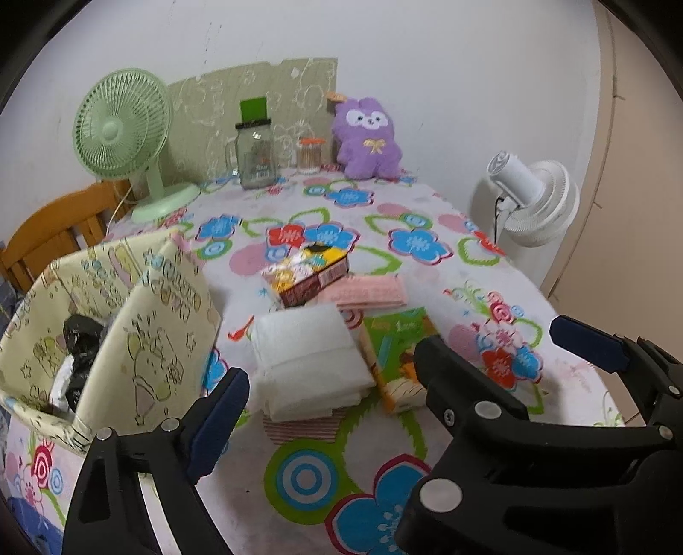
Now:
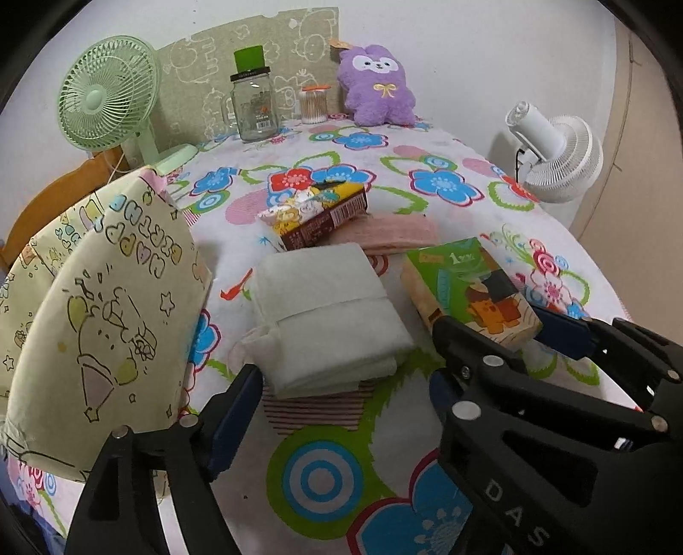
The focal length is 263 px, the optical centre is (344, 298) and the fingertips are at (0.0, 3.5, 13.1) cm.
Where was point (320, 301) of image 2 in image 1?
[304, 351]
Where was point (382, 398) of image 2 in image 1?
[353, 420]
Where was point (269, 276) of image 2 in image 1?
[267, 331]
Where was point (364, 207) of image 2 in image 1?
[346, 270]
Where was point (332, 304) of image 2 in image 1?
[313, 353]
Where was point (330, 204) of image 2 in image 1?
[318, 268]
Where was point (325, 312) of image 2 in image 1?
[307, 359]
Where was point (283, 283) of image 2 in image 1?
[277, 336]
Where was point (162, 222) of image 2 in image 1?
[188, 277]
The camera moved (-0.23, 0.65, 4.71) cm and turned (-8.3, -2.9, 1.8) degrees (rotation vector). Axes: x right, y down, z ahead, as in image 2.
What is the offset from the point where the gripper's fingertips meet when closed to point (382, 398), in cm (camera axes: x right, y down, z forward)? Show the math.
Same point in image 1: (353, 420)
Lens distortion: too large to triangulate
Depth ≈ 12.1 cm
Right of the camera ≈ 1.9 cm
Down from the camera ≈ 4.9 cm
From the fingertips = (right, down, depth) - fingertips = (1.9, 4.9, 12.1) - (0.0, 3.5, 13.1) = (1.9, 1.4, -1.0) cm
Between the fingers? maybe
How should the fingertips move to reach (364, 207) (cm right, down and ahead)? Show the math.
Same point in image 1: (346, 270)
Lens distortion: too large to triangulate
Depth ≈ 18.8 cm
Right of the camera ≈ 1.5 cm
Down from the camera ≈ -6.8 cm
From the fingertips = (right, down, depth) - fingertips = (1.5, -6.8, 18.8) - (0.0, 3.5, 13.1) = (1.5, -10.3, 5.7) cm
Between the fingers? no
